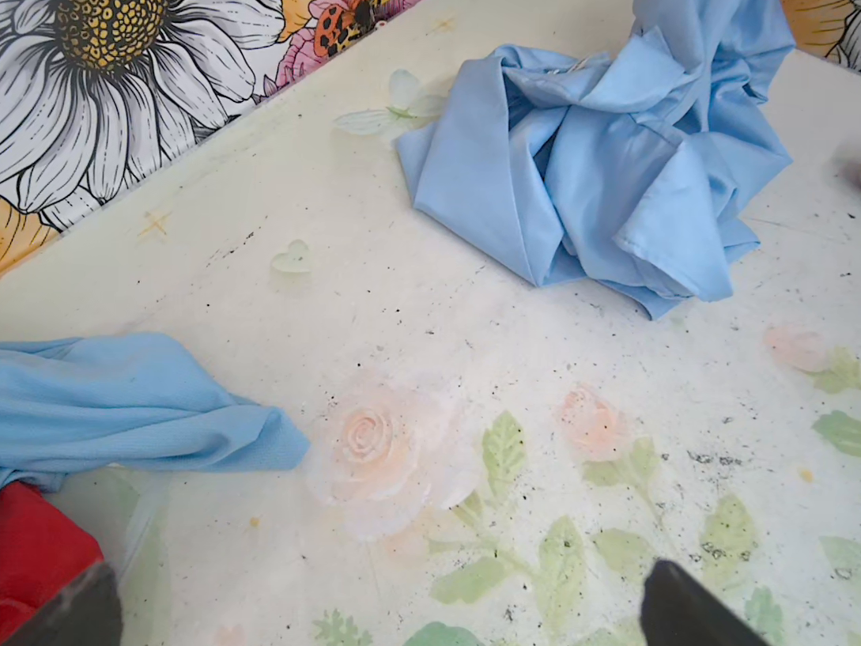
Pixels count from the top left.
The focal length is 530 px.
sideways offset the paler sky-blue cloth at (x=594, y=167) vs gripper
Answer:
Right: 15.9 cm
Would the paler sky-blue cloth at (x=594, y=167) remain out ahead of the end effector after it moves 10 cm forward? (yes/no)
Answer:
Yes
